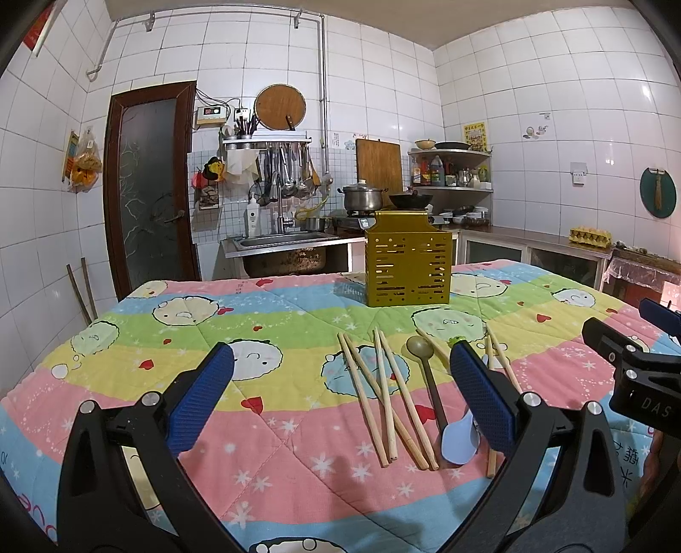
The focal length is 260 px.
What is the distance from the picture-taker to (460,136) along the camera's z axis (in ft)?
6.894

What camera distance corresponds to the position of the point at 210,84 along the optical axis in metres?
1.274

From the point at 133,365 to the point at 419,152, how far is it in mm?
2321

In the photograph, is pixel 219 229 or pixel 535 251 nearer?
pixel 535 251

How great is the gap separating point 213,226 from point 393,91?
1.881 m

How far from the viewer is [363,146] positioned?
187.2cm

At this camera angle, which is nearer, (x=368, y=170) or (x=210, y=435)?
(x=210, y=435)

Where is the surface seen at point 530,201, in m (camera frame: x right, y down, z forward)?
(1.513, -0.553, 1.639)

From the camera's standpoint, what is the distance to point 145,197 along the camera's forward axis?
1.292 meters

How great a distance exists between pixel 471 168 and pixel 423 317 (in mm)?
2175

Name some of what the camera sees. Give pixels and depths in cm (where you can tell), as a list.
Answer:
- gold slotted utensil holder (407,269): 44.2 cm
- sink (282,240)
- pale blue plastic spoon (459,437): 16.5 cm
- colourful quilted table cover (276,323): 39.3 cm
- dark long-handled spoon (428,374): 25.6 cm

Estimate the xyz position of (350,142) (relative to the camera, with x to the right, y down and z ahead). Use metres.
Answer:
(0.081, -0.978, 1.841)

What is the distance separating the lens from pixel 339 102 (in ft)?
5.649

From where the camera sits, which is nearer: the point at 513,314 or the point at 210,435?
the point at 210,435

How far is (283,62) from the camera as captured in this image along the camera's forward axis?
1.451 m

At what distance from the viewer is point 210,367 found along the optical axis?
0.282 ft

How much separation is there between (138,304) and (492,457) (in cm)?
61.8

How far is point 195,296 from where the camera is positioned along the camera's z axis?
499 mm
